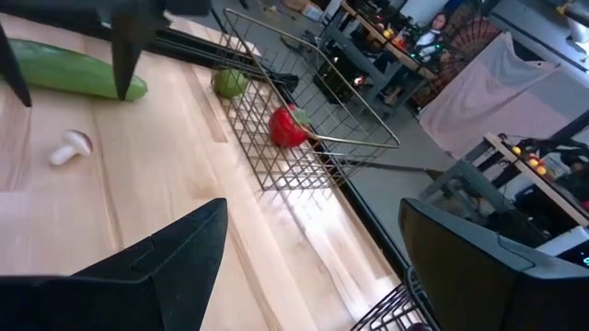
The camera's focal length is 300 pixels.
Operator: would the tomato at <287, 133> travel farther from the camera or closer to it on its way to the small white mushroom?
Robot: closer
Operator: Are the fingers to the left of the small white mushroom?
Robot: no
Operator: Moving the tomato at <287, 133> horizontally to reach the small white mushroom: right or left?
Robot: left
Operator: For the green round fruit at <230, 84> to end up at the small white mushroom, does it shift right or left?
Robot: left
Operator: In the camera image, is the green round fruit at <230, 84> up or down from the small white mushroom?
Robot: up
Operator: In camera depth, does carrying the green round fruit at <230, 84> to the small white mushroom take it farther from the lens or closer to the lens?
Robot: closer
